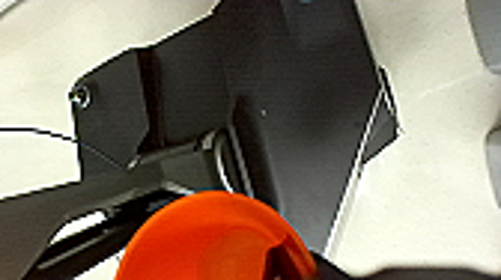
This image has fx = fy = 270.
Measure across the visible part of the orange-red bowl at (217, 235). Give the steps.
Physical size ≈ 8.2 cm
Edges: (135, 235), (296, 235)
Size in pixels = 296 - 135 = 161 px
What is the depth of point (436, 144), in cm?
61.7
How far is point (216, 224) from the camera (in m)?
0.15
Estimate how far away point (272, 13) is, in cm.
44.5
